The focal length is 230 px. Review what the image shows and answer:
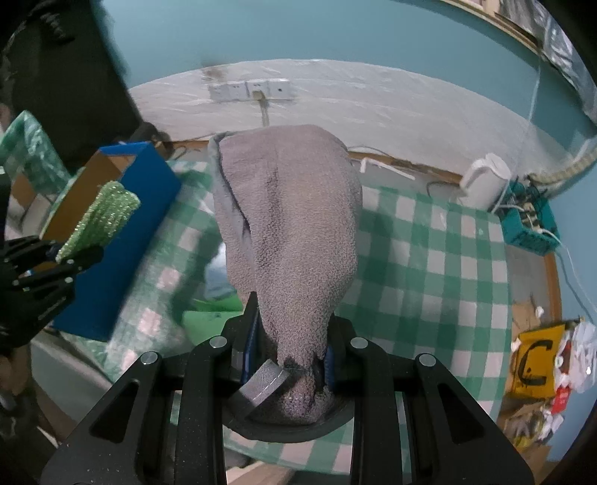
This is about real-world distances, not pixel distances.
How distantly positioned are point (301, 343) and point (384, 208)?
0.290 meters

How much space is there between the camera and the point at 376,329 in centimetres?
25.8

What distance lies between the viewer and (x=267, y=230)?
110mm

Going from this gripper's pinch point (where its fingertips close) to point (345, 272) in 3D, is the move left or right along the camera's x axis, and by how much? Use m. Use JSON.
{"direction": "right", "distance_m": 0.023}

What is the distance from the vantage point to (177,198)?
0.356 meters

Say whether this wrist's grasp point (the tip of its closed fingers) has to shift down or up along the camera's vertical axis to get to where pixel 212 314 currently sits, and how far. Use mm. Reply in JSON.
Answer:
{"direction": "down", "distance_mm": 40}

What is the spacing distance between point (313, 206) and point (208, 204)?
284 mm

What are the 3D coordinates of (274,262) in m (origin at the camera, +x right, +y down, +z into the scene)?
(-0.007, 0.009, 0.103)

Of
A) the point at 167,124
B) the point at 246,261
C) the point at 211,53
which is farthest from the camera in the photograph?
the point at 167,124

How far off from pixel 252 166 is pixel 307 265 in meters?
0.075

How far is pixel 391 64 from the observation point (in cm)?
49.7

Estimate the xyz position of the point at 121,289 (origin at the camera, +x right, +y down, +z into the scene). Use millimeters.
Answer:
(-260, 73, 284)

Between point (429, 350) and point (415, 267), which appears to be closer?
point (429, 350)

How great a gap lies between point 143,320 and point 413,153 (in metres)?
0.978

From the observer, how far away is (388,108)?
2.113 ft

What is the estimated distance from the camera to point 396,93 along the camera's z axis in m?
0.582

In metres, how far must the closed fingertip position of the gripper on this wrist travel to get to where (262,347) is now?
0.042

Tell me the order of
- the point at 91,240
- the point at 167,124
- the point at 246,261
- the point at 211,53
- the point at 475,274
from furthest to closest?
the point at 167,124 → the point at 211,53 → the point at 475,274 → the point at 91,240 → the point at 246,261

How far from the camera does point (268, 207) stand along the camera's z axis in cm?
11.5

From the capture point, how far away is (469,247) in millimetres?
277

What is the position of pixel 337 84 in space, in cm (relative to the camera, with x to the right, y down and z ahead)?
(16.3, -52.3, 62.6)

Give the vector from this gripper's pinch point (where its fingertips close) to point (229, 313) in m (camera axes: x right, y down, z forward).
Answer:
(-0.064, 0.039, 0.104)

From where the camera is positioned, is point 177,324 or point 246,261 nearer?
point 246,261

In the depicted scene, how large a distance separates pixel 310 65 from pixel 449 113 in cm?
49.6

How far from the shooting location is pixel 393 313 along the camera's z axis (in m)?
0.263

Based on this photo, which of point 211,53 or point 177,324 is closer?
point 177,324

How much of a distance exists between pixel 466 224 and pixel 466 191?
519 millimetres
